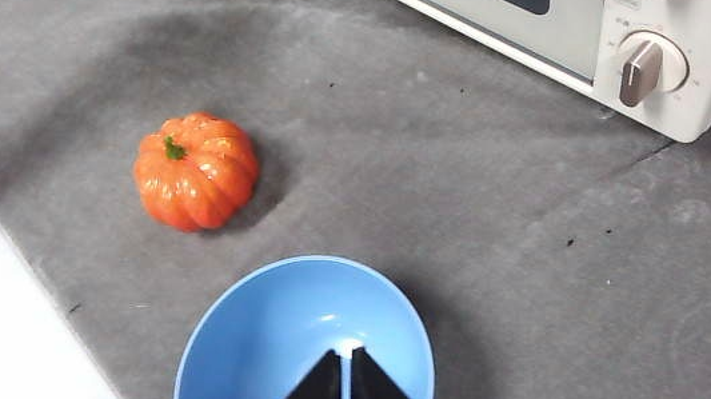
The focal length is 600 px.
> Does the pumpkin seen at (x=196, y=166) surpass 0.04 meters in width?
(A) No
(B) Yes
B
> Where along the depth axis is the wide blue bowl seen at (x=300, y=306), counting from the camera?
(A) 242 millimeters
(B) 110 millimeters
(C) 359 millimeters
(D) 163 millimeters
C
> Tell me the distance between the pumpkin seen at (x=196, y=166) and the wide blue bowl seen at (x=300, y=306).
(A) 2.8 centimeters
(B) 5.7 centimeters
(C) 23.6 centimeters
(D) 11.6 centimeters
D
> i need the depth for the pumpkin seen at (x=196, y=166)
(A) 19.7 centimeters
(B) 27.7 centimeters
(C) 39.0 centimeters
C
